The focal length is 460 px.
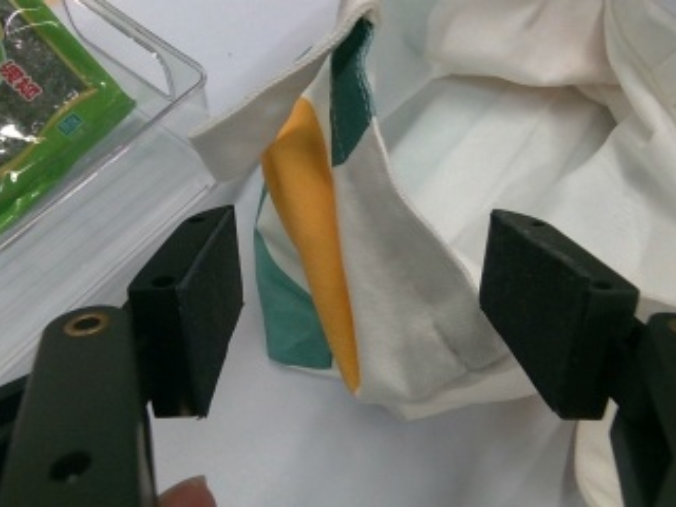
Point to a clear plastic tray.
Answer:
(138,136)

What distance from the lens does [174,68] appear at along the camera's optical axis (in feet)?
0.756

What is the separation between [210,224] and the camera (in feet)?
0.321

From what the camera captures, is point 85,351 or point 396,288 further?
point 396,288

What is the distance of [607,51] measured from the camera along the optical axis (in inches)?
11.35

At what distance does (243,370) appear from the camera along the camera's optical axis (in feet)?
0.760

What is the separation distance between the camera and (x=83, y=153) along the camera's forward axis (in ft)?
0.886

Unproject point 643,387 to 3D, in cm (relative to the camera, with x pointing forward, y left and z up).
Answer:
(7.0, -4.7, -2.0)

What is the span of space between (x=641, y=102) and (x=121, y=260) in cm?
31.3

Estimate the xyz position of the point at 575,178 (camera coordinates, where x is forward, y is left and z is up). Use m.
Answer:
(0.264, -0.136, 0.043)

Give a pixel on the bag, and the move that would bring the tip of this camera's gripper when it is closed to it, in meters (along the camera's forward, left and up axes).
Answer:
[317,243], offset (0.060, 0.011, -0.001)

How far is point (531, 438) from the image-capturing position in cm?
23.1

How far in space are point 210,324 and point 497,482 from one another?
0.192m

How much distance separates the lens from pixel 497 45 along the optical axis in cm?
30.4

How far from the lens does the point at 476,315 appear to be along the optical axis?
120 mm

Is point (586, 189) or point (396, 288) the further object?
point (586, 189)

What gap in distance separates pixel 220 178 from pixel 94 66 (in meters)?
0.138

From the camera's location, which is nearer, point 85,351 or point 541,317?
point 85,351

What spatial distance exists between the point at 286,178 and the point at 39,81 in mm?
170
